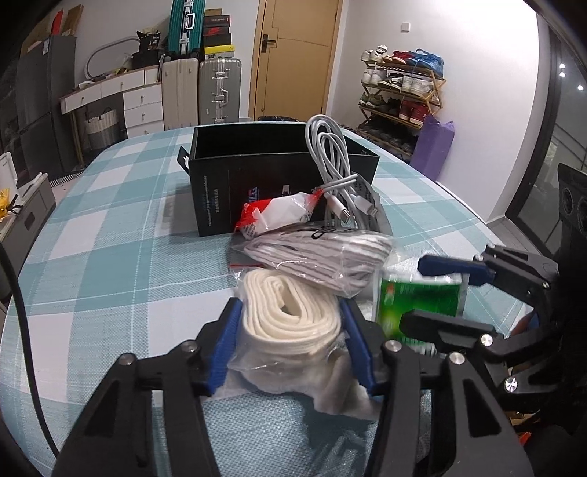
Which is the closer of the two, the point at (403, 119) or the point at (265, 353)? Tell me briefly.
The point at (265, 353) sits closer.
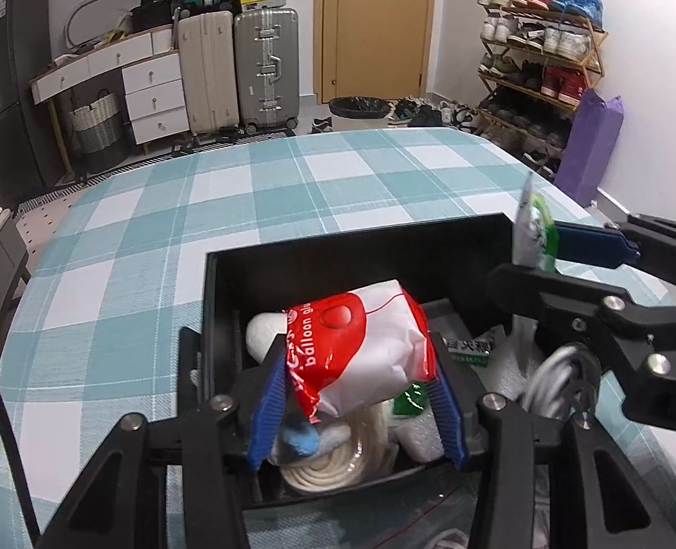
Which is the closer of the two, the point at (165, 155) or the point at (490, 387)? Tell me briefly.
The point at (490, 387) sits closer.
